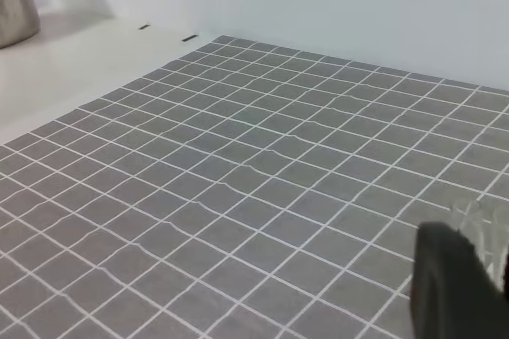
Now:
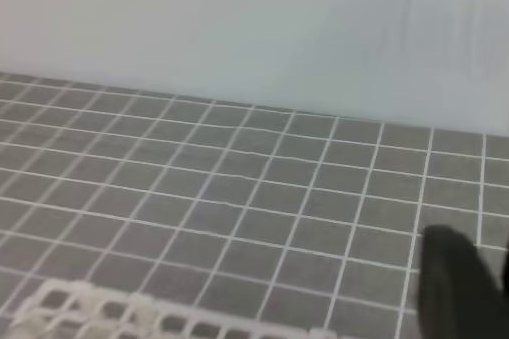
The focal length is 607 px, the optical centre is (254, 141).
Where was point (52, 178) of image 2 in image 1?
[444, 158]
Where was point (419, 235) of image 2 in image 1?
out of view
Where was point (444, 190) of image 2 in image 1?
out of view
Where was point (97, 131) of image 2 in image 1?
[480, 123]
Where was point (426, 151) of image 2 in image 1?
out of view
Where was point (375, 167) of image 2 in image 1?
out of view
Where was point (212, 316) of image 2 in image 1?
out of view
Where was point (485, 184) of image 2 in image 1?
out of view
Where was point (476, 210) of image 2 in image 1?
out of view
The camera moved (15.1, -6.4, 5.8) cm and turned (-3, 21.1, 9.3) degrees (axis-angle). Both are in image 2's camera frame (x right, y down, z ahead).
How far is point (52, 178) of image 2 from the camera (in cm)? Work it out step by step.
Match in image 1: (444, 158)
Lens distortion: small
Corrected for the turn = (444, 158) rotated by (3, -21.1, -9.3) degrees = (213, 114)
Disparity in x = 213 − 52 = 161 px
Pixels from centre = 213 − 254 = -41 px
Depth = (focal length × move right − pixels from centre × move ahead) / disparity = (607 × 15.1 − (-41) × 5.8) / 161 = (9165.7 − (-237.8)) / 161 = 9403.5 / 161 = 58.4 cm
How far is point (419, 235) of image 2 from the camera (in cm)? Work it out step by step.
Match in image 1: out of view, so can't triangulate
Depth by eye ≈ 48.5 cm
